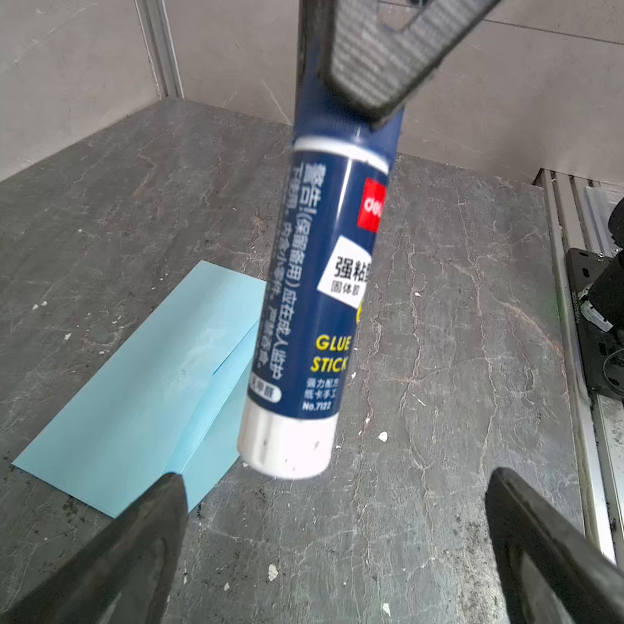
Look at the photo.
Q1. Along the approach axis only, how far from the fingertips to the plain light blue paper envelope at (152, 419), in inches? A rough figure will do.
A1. 6 inches

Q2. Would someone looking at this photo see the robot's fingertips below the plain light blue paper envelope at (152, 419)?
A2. yes

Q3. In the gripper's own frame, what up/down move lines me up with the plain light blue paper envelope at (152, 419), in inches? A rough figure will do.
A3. down: 4 inches

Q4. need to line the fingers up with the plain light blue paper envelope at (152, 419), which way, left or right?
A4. left

